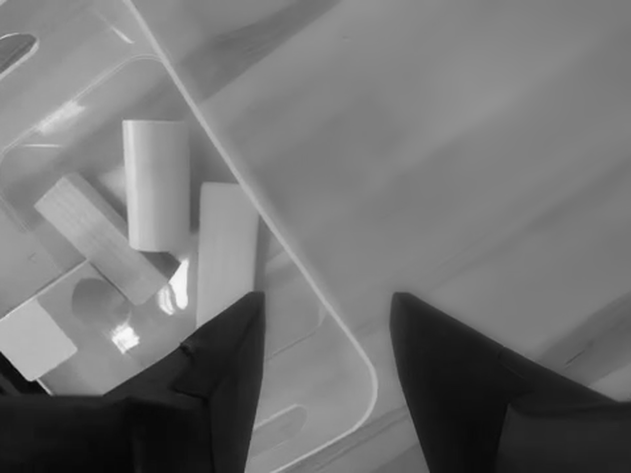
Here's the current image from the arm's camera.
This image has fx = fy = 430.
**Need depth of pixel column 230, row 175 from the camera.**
Pixel column 230, row 175 lies at roughly 224 mm from the camera.

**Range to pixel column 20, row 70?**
The distance from the camera to pixel column 20, row 70 is 205 mm.

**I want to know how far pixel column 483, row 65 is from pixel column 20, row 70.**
Pixel column 483, row 65 and pixel column 20, row 70 are 233 mm apart.

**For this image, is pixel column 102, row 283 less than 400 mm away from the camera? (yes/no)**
yes

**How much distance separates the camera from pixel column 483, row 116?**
Pixel column 483, row 116 has a depth from the camera of 227 mm.

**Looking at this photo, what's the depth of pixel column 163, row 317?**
Measured from the camera, pixel column 163, row 317 is 242 mm away.

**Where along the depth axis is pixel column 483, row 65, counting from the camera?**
The depth of pixel column 483, row 65 is 220 mm.

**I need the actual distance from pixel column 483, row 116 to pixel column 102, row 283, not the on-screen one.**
Measured point to point, pixel column 483, row 116 and pixel column 102, row 283 are 216 mm apart.

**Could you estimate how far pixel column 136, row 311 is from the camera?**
In this image, the depth of pixel column 136, row 311 is roughly 240 mm.

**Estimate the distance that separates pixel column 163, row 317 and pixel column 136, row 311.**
The distance of pixel column 163, row 317 from pixel column 136, row 311 is about 16 mm.

